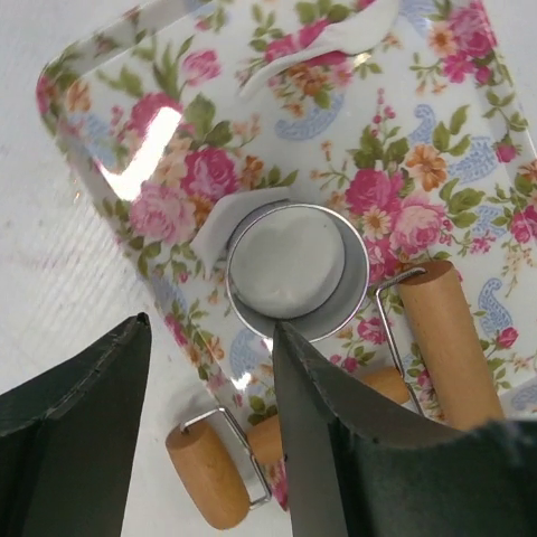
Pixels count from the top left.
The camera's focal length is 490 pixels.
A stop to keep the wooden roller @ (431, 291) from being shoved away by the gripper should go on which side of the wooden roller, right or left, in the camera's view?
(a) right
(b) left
a

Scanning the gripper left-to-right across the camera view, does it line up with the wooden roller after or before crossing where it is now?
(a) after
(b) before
a

